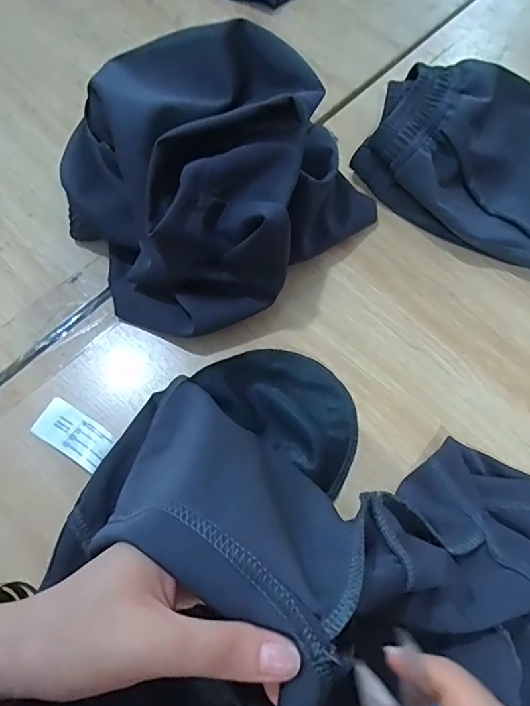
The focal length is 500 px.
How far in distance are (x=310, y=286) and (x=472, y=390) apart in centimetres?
15.3

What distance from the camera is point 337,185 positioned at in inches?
16.16

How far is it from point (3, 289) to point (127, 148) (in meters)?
0.159

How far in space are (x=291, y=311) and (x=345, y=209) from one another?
0.095 meters

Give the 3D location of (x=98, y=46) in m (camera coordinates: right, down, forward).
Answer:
(-0.169, -0.312, 0.504)

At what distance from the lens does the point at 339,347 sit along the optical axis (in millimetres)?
400

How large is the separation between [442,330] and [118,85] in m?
0.317

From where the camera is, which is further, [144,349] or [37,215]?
[37,215]

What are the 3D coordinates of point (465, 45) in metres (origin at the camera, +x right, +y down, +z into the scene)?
(0.210, -0.323, 0.522)

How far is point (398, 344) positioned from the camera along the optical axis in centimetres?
40.2

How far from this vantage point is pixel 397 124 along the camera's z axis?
1.314ft

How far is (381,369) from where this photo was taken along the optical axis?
39.5cm

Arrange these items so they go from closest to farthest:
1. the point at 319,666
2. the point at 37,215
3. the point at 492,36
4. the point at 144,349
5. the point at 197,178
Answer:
the point at 319,666, the point at 197,178, the point at 144,349, the point at 37,215, the point at 492,36

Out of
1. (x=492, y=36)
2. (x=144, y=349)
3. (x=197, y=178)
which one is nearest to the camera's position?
(x=197, y=178)

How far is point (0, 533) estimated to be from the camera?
340 millimetres

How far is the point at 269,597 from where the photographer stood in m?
0.197

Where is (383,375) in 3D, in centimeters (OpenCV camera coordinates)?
(9.3, 1.8, 39.3)

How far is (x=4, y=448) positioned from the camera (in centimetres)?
36.6

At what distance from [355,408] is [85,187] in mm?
275

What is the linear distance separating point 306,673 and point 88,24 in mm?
593

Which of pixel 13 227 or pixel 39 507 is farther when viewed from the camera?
pixel 13 227

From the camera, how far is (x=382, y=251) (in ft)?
1.414
